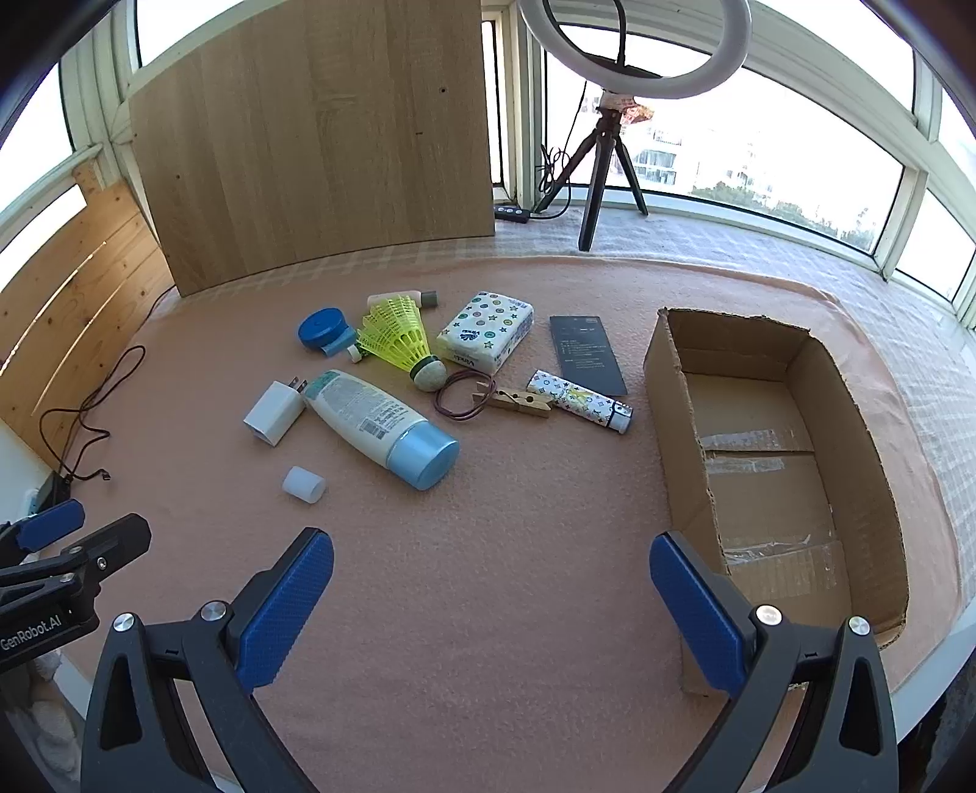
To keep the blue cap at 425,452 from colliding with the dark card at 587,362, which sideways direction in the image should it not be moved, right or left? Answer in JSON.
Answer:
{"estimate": "right"}
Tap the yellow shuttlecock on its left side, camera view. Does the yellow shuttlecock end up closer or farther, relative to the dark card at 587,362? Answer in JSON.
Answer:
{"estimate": "closer"}
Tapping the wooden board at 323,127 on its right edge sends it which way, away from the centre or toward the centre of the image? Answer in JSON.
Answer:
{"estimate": "away from the centre"}
